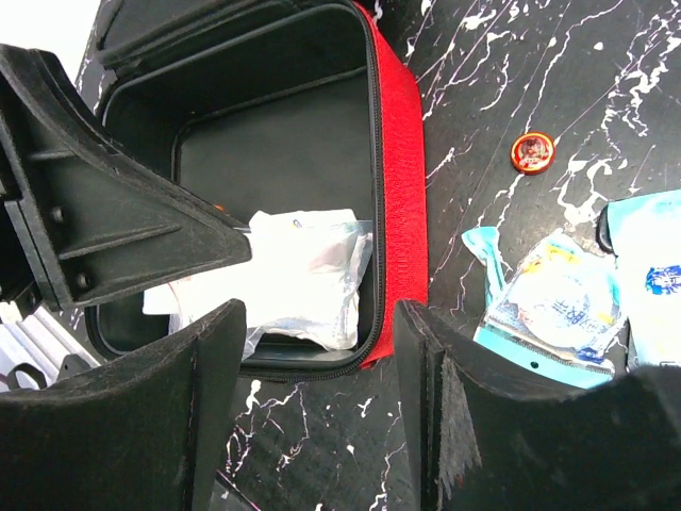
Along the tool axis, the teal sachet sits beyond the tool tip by 4.6 cm.
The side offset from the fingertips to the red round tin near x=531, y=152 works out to 12.9 cm to the right.
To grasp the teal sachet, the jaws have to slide right.
